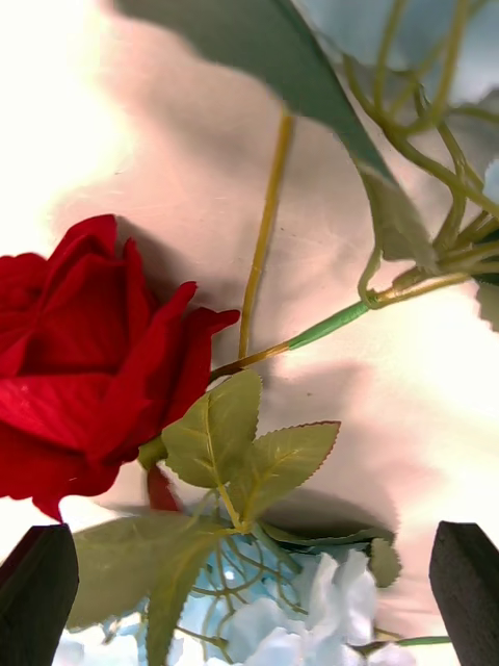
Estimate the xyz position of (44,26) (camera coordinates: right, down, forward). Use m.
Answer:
(-0.051, -0.078, 0.102)

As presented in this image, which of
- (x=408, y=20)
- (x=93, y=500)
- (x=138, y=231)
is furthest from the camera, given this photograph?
(x=93, y=500)

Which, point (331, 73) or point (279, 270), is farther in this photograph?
point (279, 270)

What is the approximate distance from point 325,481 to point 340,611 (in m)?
0.055

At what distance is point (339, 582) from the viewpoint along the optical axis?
187mm

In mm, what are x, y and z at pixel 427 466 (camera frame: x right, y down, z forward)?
(85, 61, 189)

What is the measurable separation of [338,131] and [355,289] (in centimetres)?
5.0

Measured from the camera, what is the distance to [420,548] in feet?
0.772

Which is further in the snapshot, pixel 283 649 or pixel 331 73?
pixel 283 649

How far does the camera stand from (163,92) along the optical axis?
108 mm

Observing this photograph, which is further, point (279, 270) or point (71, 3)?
point (279, 270)

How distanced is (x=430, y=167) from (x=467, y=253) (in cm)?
3.0

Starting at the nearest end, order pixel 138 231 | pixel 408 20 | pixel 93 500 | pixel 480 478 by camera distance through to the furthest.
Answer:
1. pixel 408 20
2. pixel 138 231
3. pixel 480 478
4. pixel 93 500

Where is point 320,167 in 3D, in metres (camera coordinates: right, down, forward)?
(0.021, -0.047, 0.114)

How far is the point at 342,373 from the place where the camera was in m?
0.160

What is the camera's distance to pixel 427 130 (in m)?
0.106

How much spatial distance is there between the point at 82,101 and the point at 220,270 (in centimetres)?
6.2

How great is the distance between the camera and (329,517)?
0.227 metres

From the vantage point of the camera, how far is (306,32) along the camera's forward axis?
9.7 cm

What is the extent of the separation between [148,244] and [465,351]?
0.118m

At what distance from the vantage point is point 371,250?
0.128 m

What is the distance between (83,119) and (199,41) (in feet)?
0.128

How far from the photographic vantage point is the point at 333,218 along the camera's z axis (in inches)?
4.84
